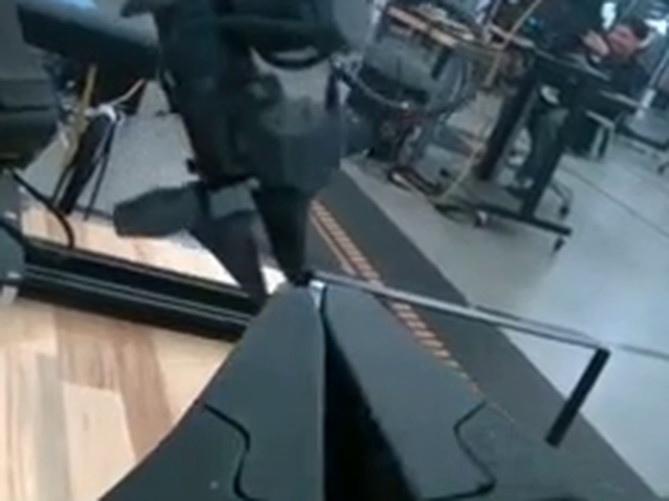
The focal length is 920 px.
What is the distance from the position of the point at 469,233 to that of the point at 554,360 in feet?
4.031

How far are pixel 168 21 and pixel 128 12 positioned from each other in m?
0.033

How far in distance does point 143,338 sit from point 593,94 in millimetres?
4541

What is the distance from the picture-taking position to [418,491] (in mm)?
67

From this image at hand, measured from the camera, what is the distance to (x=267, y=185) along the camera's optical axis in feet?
1.891

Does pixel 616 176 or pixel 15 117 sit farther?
pixel 616 176

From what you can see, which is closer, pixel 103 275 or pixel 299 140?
pixel 299 140

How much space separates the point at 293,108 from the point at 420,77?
4748 mm

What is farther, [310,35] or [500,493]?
[310,35]

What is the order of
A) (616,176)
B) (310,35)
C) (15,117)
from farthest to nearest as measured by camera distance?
(616,176), (15,117), (310,35)

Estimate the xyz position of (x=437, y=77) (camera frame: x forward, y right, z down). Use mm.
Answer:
(5223, 566, -978)

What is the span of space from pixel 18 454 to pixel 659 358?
12.596 ft

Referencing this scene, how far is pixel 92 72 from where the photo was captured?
3.777 ft

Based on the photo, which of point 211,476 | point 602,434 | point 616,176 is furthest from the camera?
point 616,176

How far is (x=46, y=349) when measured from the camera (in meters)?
0.650

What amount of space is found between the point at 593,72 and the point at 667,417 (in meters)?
2.054

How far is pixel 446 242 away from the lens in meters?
4.383

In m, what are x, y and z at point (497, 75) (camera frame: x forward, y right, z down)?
(5.049, 0.863, -0.956)

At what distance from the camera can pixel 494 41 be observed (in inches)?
196.48

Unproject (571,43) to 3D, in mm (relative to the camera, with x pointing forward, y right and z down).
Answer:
(5039, 1249, -1116)

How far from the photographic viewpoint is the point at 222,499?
59 mm

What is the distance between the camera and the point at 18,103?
0.629 meters

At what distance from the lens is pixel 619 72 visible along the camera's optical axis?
5.275 metres
